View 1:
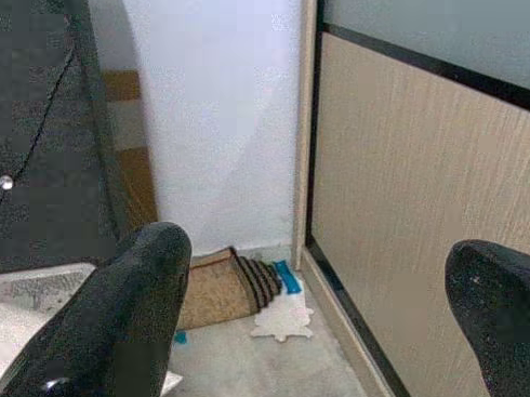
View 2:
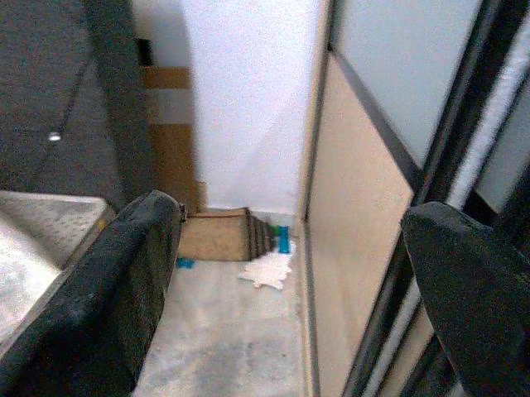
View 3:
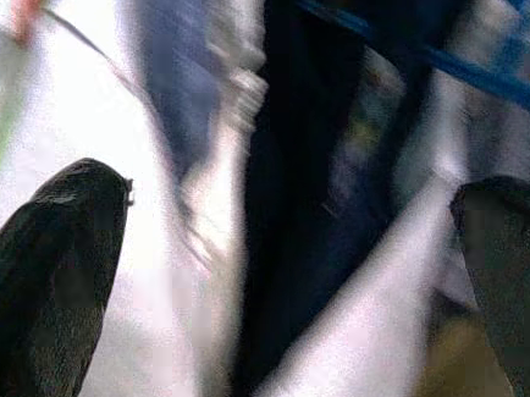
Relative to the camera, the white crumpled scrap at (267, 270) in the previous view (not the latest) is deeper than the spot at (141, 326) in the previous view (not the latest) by 102.9 centimetres.
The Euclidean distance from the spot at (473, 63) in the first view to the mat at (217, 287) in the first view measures 78.6 centimetres.
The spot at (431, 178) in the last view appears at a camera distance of 25.1 centimetres.
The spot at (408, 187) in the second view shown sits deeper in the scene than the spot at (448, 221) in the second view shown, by 23.3 centimetres.
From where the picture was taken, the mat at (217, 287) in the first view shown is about 111.5 centimetres away.
